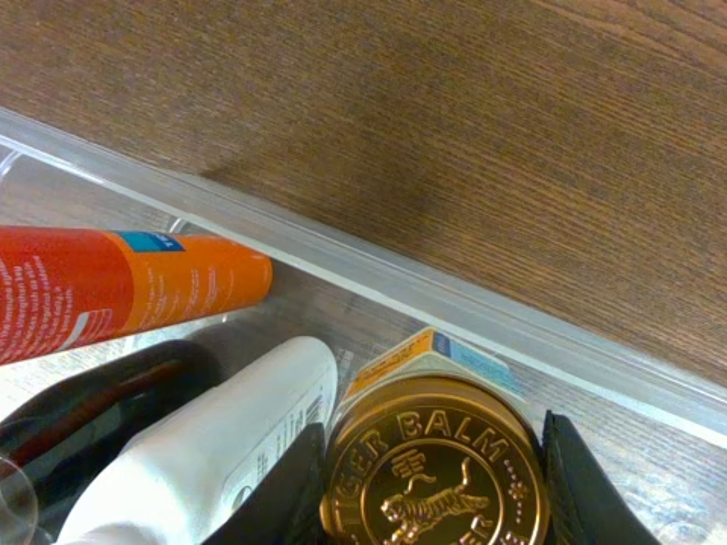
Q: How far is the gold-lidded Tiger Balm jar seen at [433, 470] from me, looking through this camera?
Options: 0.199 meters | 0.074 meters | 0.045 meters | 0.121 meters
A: 0.074 meters
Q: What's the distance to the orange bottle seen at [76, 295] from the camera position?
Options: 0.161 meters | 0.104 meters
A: 0.104 meters
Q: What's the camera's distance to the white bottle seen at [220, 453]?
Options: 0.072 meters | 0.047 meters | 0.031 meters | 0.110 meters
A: 0.110 meters
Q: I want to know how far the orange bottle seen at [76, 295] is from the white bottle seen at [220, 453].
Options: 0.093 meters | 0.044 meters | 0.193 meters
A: 0.044 meters
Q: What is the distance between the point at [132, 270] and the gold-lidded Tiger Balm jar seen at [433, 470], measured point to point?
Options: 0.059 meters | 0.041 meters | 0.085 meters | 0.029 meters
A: 0.085 meters
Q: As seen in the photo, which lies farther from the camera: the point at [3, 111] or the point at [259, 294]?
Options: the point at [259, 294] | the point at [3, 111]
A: the point at [3, 111]
